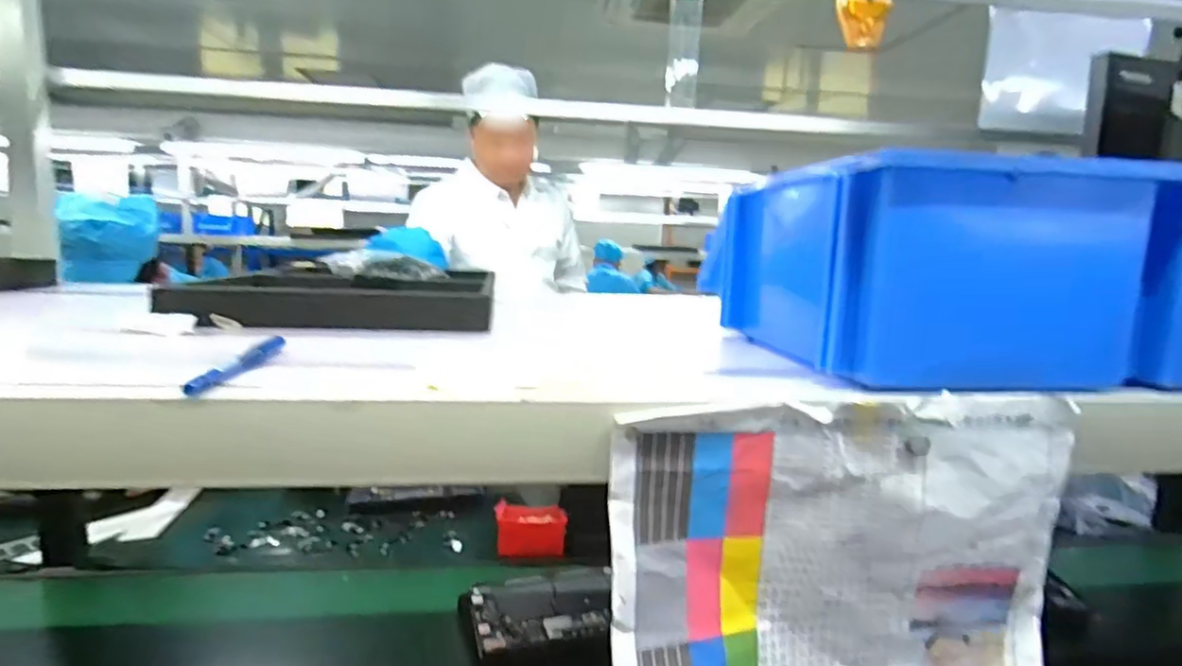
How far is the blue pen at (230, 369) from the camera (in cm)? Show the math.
Edge pixels: (183, 393), (285, 341)
Real span across the view ≈ 7.3 cm
Apparent span = √((285 − 183)² + (393 − 341)²) = 114 px
Focal length ≈ 620 px
Distance from the camera = focal length × real span / apparent span = 620 × 7.3 / 114 = 39.7 cm
